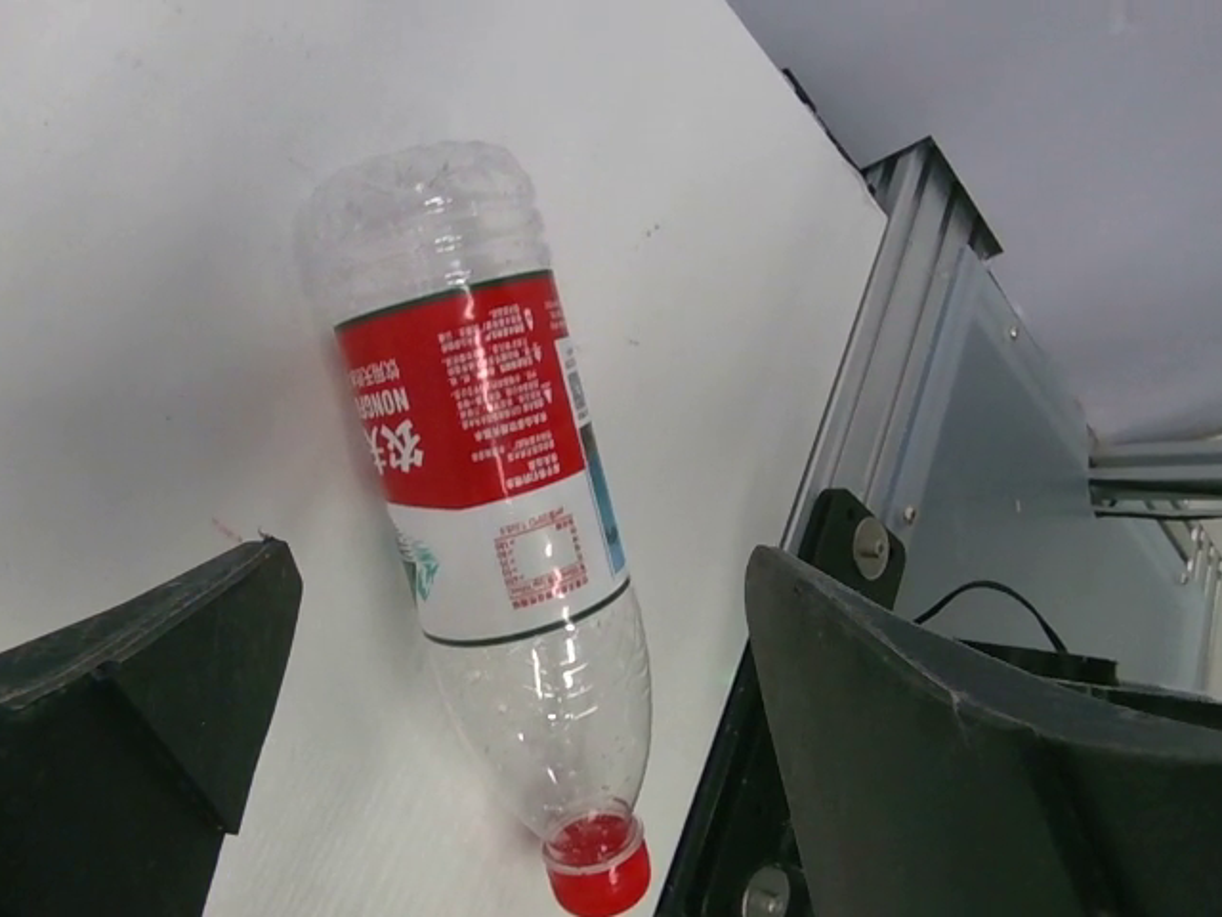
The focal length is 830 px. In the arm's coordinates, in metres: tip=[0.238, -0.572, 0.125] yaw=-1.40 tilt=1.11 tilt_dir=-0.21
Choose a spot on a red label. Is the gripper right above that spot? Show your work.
Red label: at (451, 358)
Spot straight below the gripper: (302, 552)
Gap right in the image ≈ 0.014 m
Gap up in the image ≈ 0.048 m
Image right, in the arm's axes = (cos(yaw), sin(yaw)) = (cos(-1.40), sin(-1.40)) = (0.170, -0.985)
Image up, in the arm's axes = (-sin(yaw), cos(yaw)) = (0.985, 0.170)
Move = gap right · image right + gap up · image up = 0.014 · (0.170, -0.985) + 0.048 · (0.985, 0.170) = (0.050, -0.006) m
Target = tip + move = (0.238, -0.572) + (0.050, -0.006) = (0.288, -0.578) m
Distance to move = √(0.050² + (-0.006)²) = 0.050 m
Lined up (within 0.02 m)? 0.050 ≥ 0.02, so no
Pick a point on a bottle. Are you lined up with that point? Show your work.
Bottle: at (422, 253)
Spot straight below the gripper: (302, 552)
Gap right in the image ≈ 0.009 m
Gap up in the image ≈ 0.076 m
Image right, in the arm's axes = (cos(yaw), sin(yaw)) = (cos(-1.40), sin(-1.40)) = (0.170, -0.985)
Image up, in the arm's axes = (-sin(yaw), cos(yaw)) = (0.985, 0.170)
Move = gap right · image right + gap up · image up = 0.009 · (0.170, -0.985) + 0.076 · (0.985, 0.170) = (0.076, 0.004) m
Target = tip + move = (0.238, -0.572) + (0.076, 0.004) = (0.314, -0.568) m
Distance to move = √(0.076² + 0.004²) = 0.076 m
Lined up (within 0.02 m)? 0.076 ≥ 0.02, so no
